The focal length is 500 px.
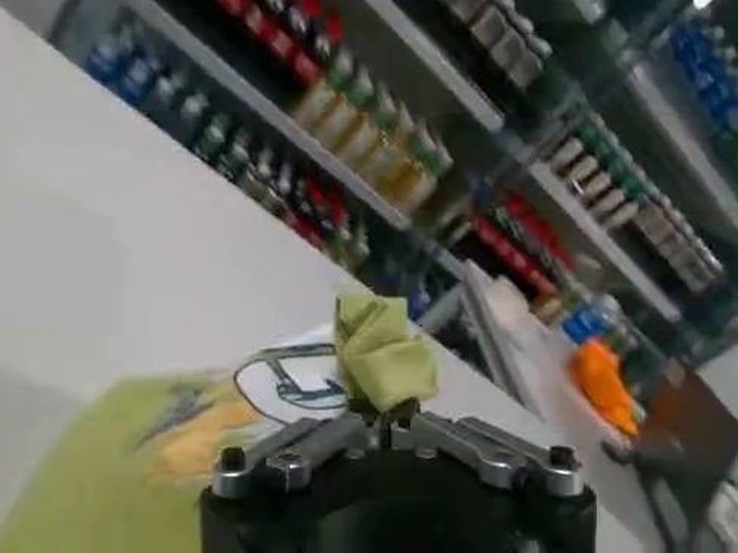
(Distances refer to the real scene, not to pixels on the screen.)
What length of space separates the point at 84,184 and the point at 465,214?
102.0 centimetres

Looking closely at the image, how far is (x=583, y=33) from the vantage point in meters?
1.256

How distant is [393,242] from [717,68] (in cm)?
99.4

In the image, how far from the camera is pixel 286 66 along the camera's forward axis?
1.172 m

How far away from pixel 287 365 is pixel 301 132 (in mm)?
904

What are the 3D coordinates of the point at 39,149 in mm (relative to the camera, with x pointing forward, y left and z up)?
(363, 250, 96)

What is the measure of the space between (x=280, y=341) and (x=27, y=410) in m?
0.213

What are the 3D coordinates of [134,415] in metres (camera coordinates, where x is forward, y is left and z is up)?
(0.271, 0.132, -0.078)

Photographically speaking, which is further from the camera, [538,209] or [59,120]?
[538,209]

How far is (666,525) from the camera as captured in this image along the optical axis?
0.890 meters

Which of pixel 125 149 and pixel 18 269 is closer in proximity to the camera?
pixel 18 269

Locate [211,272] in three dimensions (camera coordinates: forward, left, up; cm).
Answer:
(41.7, 13.5, 0.3)

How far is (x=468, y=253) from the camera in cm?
148.1

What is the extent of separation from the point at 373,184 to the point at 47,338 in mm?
1115

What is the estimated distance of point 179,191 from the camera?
1.506 ft

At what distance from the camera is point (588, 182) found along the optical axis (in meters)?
1.461

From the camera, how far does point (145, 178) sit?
43.5 centimetres

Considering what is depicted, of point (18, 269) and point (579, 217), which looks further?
point (579, 217)

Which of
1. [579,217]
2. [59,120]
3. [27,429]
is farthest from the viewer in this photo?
[579,217]

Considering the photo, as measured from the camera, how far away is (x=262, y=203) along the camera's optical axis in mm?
1281

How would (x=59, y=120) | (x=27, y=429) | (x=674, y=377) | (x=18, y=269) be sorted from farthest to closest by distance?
1. (x=674, y=377)
2. (x=59, y=120)
3. (x=18, y=269)
4. (x=27, y=429)

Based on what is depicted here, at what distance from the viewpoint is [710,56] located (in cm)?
135.2

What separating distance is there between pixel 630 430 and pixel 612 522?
0.589 m
